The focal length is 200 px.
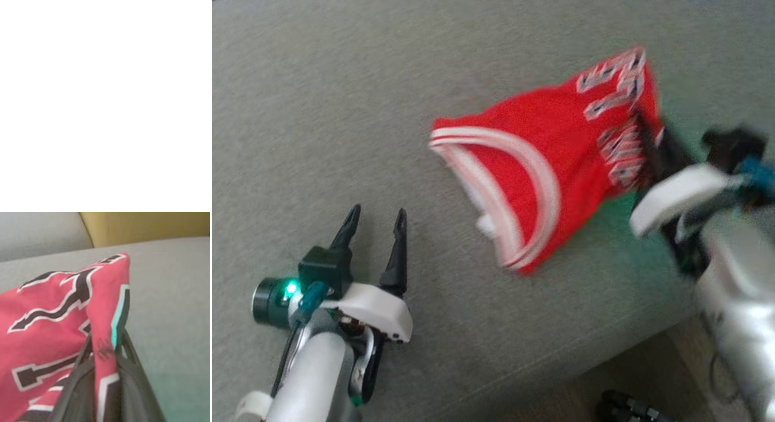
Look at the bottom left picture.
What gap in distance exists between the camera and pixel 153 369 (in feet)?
0.58

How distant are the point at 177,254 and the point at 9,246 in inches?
16.21

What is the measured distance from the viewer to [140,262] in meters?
0.32

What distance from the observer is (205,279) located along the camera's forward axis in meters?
0.27

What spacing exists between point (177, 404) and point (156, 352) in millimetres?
48

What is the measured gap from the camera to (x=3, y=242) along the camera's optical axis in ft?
1.70

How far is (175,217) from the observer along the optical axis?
1.548ft

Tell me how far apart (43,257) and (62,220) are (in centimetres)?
30.6

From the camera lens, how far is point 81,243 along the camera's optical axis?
0.56m

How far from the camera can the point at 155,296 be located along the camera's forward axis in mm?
249

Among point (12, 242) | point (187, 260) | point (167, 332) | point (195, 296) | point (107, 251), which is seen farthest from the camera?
point (12, 242)

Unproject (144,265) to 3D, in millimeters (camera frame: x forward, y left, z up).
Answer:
(312, -60, 78)

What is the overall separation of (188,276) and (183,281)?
1.5 cm

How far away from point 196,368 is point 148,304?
3.60 inches

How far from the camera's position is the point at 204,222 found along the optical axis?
499 mm

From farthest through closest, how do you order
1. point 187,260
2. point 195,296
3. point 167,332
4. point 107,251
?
point 107,251 > point 187,260 > point 195,296 > point 167,332

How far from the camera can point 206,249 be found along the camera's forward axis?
1.177ft

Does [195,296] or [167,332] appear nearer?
[167,332]

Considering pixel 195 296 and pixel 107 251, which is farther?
pixel 107 251

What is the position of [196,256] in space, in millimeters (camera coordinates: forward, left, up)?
(335, -151, 101)

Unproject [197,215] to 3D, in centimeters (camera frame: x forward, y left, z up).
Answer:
(48.1, -22.0, 24.4)

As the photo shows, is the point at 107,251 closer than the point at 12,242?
Yes
